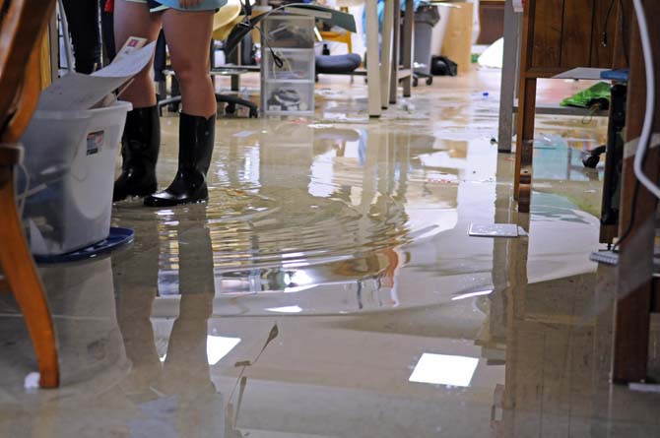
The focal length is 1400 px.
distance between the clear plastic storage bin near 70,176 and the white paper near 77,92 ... 0.9 ft
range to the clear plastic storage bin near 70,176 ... 13.4 ft
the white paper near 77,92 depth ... 13.0 ft
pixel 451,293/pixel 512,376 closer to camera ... pixel 512,376
